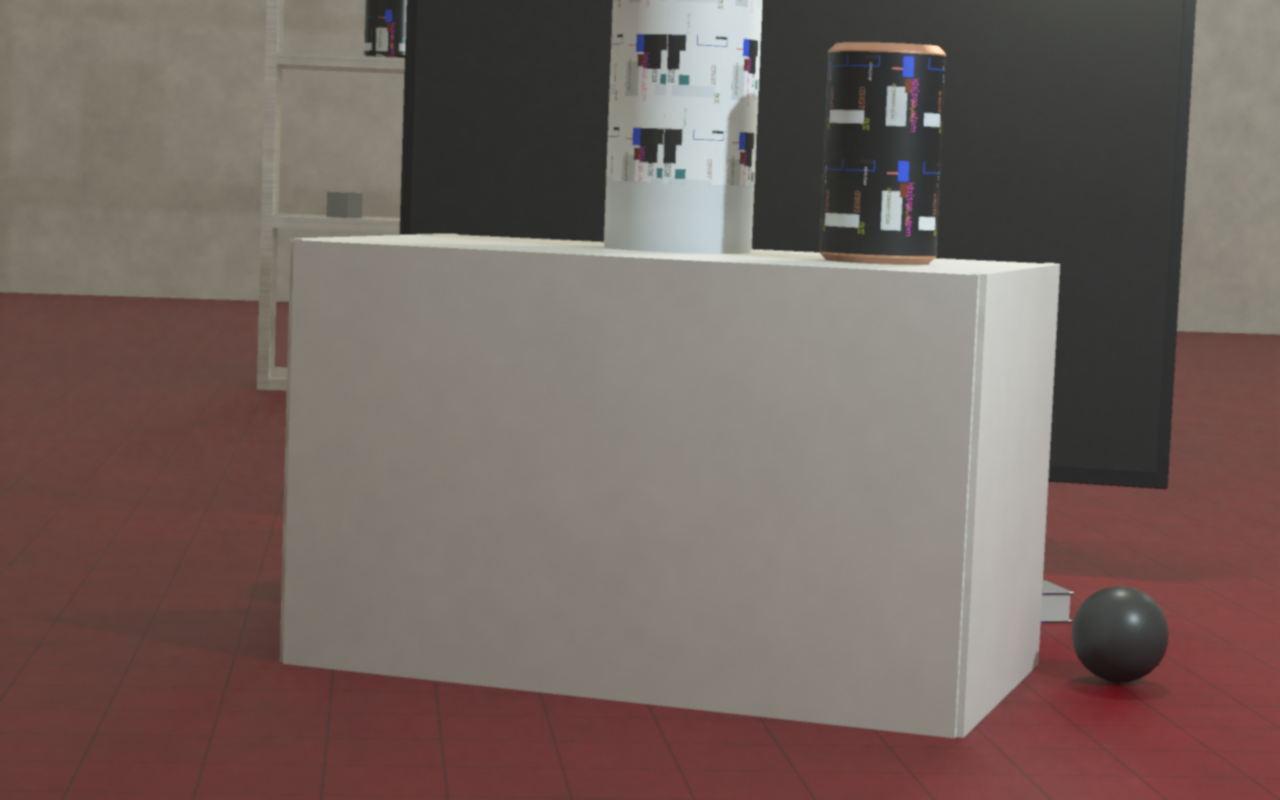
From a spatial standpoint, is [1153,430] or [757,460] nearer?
[757,460]

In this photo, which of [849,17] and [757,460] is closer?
[757,460]

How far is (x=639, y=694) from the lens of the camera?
138.3 centimetres

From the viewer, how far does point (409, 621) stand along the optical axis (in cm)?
142.5

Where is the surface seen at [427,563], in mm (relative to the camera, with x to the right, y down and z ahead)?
(-119, 92, 1419)

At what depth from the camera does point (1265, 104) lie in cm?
517.4

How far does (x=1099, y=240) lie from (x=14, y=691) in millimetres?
889

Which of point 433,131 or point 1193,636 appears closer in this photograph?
point 1193,636

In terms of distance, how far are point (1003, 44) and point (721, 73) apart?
0.471 metres

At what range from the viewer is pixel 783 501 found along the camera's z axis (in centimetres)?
134.8

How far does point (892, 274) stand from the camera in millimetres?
1320

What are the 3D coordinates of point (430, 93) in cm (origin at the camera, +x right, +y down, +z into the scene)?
(-16.4, -23.9, 197.3)

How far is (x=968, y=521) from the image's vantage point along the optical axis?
1320mm

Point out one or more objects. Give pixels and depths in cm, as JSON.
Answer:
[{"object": "ball", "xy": [1120, 634], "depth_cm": 146.5}]

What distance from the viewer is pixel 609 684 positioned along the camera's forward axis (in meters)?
1.388

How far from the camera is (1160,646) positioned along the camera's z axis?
1473 millimetres

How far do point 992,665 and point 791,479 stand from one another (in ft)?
0.532

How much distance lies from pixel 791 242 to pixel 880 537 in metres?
0.615
